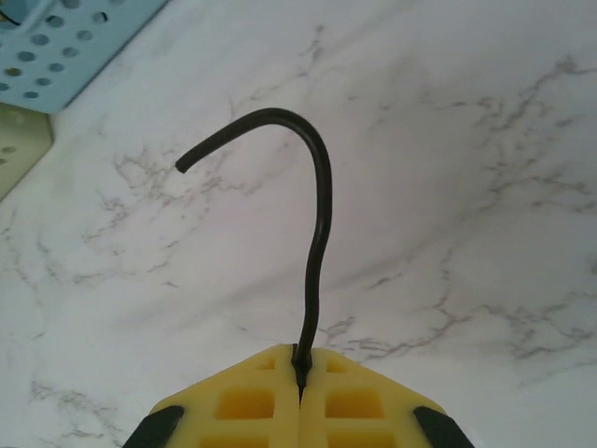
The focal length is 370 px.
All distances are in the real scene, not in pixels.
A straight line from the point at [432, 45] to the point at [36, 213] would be 0.281 m long.
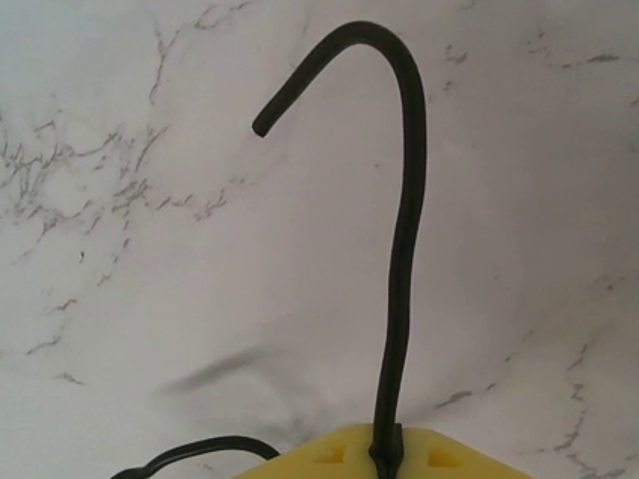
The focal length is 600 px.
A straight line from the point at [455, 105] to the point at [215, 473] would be 0.107 m long.
